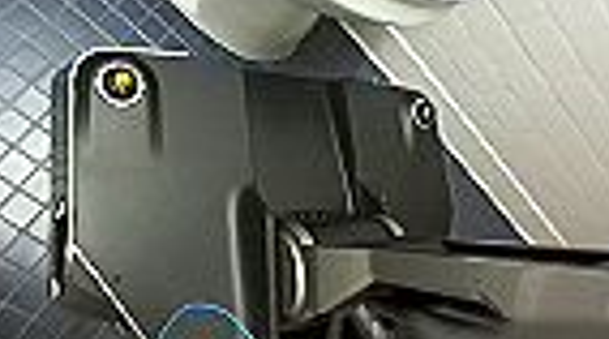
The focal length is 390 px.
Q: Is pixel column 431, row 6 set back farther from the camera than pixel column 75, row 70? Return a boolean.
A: true
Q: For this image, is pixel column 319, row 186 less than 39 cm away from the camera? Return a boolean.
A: false
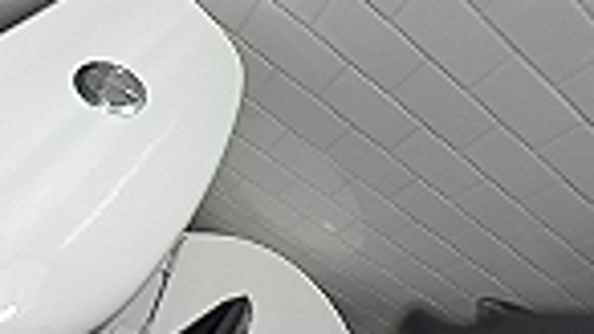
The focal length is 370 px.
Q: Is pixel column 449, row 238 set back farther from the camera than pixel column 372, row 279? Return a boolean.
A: false
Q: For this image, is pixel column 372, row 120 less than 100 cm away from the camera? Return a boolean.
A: true
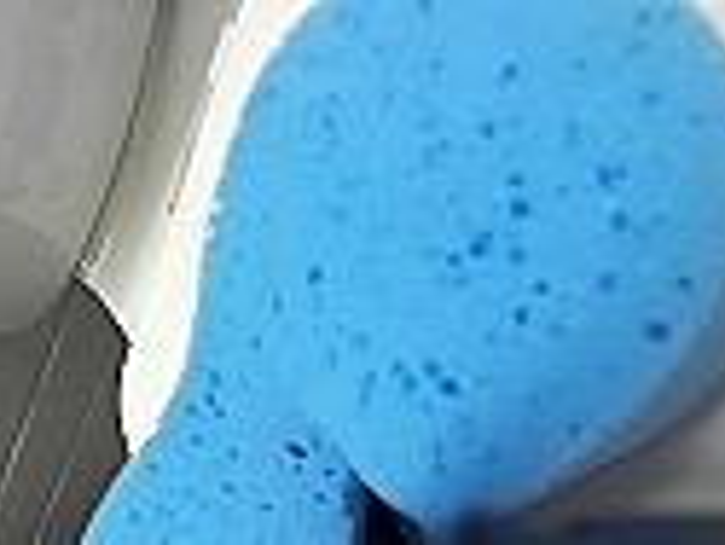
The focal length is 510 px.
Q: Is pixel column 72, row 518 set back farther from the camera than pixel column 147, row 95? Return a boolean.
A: true
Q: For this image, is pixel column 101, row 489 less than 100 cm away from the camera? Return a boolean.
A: true
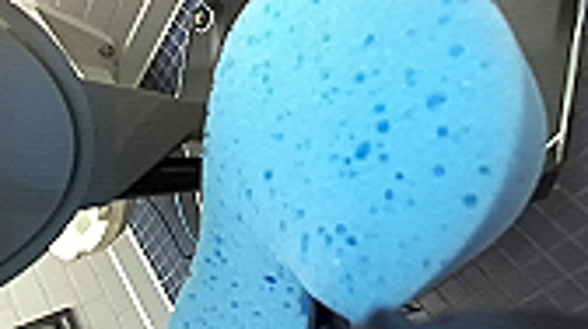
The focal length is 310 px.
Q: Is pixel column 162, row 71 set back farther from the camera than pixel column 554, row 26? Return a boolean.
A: true
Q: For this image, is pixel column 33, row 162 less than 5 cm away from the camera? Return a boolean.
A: false
